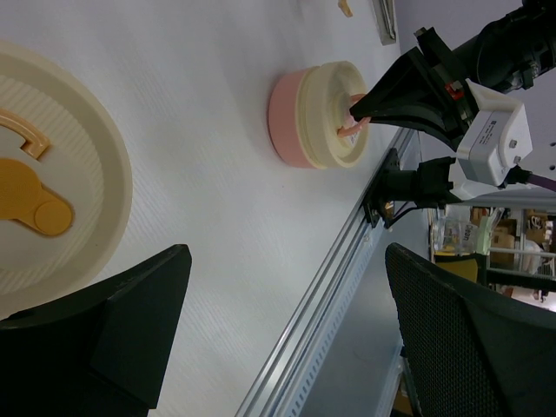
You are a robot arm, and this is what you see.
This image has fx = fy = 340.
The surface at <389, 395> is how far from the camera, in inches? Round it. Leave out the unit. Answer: 33
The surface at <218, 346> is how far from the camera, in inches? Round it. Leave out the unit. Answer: 13
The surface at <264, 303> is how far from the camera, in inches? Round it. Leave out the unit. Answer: 16
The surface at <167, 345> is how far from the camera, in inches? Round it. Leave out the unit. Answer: 5
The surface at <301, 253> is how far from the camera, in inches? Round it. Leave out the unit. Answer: 18
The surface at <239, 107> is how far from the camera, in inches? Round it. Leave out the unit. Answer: 13
